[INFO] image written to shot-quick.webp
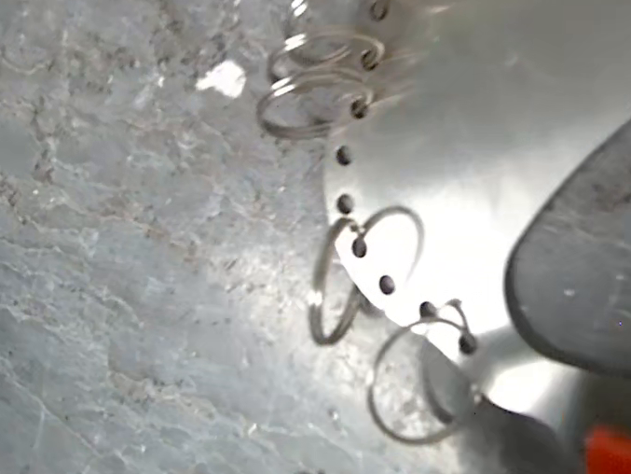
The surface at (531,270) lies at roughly 0.117 m from the camera.
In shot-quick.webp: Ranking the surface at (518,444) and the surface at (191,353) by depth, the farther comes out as the surface at (191,353).
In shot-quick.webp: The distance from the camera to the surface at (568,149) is 0.111 m.
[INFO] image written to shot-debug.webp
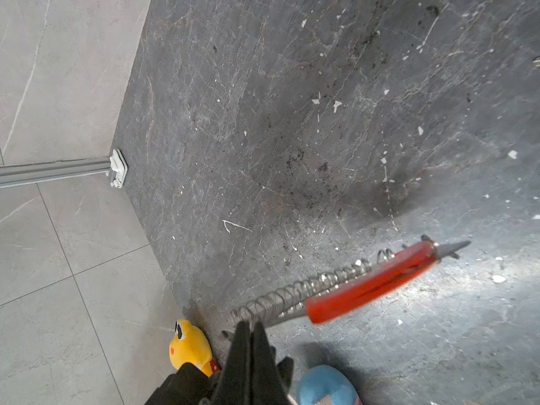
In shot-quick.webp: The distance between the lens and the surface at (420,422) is 0.130 m.
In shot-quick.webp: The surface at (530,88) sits 0.113 m from the camera.
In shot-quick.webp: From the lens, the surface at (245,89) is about 0.144 m away.
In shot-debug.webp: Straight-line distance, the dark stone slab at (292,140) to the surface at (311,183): 0.055 m.
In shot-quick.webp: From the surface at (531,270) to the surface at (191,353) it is 0.082 m.
